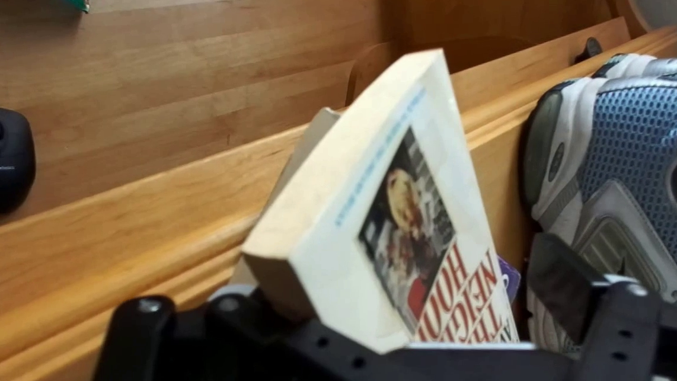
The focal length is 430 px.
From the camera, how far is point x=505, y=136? 288 millimeters
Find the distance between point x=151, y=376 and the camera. 83 millimeters
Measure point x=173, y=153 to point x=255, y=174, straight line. 388 millimeters
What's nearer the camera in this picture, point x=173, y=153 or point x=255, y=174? point x=255, y=174
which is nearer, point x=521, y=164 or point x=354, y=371 point x=354, y=371
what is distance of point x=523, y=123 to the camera 301 millimeters
